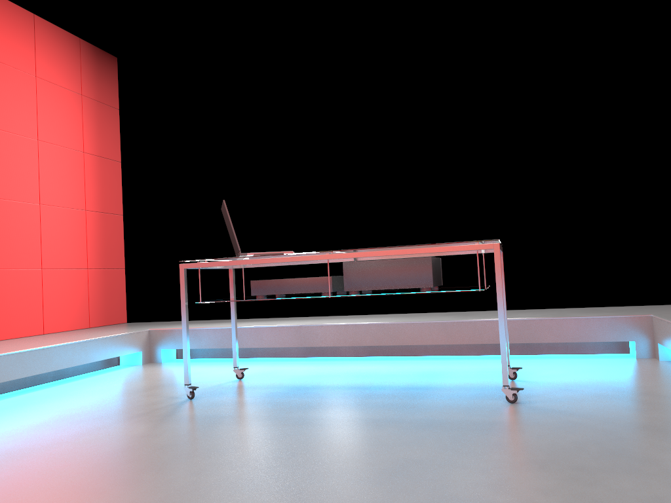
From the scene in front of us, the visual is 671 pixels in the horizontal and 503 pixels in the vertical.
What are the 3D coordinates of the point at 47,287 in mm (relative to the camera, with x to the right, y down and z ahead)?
(-2227, 281, 4494)

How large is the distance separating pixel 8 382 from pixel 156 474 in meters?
2.13

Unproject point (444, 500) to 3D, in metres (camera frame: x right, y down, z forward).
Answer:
(0.27, 0.62, 1.44)

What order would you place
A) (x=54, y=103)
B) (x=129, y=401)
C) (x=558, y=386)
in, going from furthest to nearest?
(x=54, y=103) > (x=129, y=401) > (x=558, y=386)

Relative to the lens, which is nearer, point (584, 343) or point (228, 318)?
point (584, 343)

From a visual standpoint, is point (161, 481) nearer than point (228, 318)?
Yes

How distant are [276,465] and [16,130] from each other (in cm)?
368

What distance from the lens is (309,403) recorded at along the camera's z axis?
8.65ft

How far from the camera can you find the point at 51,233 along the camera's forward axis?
180 inches

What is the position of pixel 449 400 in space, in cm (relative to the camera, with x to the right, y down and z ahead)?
(50, 65, 255)

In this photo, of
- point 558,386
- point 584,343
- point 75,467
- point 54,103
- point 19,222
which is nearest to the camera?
point 75,467

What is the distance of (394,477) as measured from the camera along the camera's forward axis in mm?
1621

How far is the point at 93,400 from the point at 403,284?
1.70 meters

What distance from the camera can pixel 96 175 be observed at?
16.8 feet

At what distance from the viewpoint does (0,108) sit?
4.19 m

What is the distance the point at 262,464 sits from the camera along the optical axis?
1795 millimetres

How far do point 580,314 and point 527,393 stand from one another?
127 centimetres

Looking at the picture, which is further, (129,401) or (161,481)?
(129,401)

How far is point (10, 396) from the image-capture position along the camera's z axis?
10.6 feet

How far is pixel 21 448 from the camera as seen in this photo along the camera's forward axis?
83.7 inches

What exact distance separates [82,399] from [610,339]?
9.81 feet

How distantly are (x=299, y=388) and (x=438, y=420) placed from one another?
990 millimetres

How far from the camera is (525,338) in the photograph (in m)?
3.58
